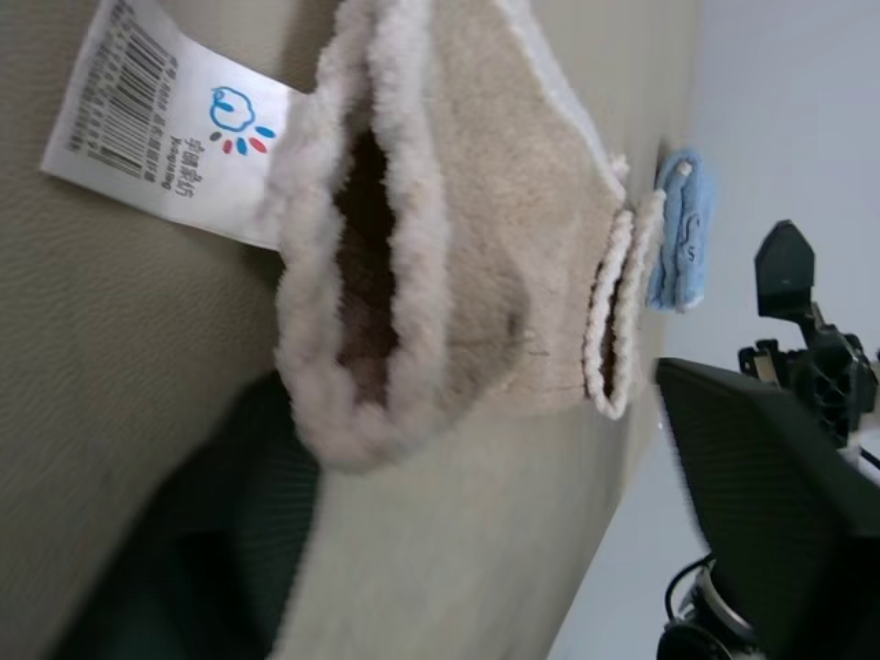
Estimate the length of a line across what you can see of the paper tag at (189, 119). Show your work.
Physical span: about 2.8 cm
Edges: (71, 78), (272, 149)
Apparent span = sqrt((272 - 71)^2 + (149 - 78)^2) = 213 px
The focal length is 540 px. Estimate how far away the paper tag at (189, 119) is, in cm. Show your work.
Distance from the camera = focal length * physical span / apparent span = 540 * 2.8 / 213 = 7.1 cm
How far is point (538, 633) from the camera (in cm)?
27.9
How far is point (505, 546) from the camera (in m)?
0.22
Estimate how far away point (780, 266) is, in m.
0.30
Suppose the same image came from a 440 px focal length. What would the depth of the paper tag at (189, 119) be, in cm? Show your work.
Distance from the camera = focal length * physical span / apparent span = 440 * 2.8 / 213 = 5.8 cm
